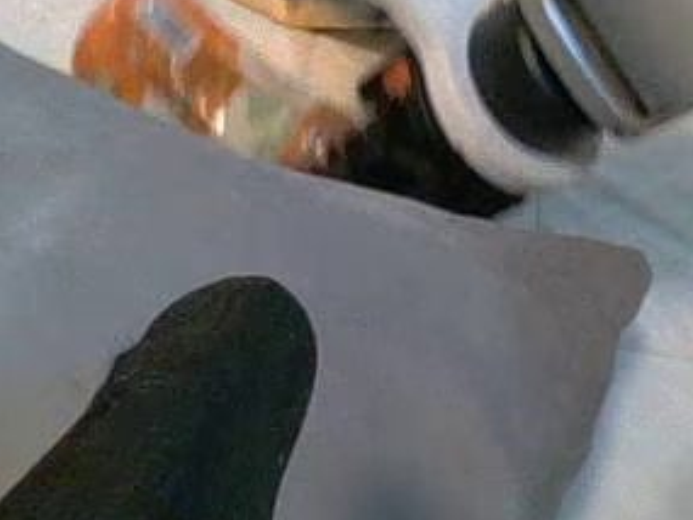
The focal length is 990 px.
[request] Depth reading at the spot at column 521, row 329 (centimetres)? Return JSON.
[reply] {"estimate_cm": 23.8}
[request] Which one's nearer, the spot at column 660, row 183 or the spot at column 351, row 477? Return JSON.
[reply] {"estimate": "spot at column 351, row 477"}
[request] closest to cam between the spot at column 487, row 232 and the spot at column 246, row 69? Return JSON.
[reply] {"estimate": "spot at column 487, row 232"}
[request] Along the viewing direction, how far away is the spot at column 54, row 156 (centimetres)? Return JSON.
[reply] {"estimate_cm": 22.3}
[request] From the camera, how far is the spot at column 626, row 256 (centimetres)? Return JSON.
[reply] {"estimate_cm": 28.0}
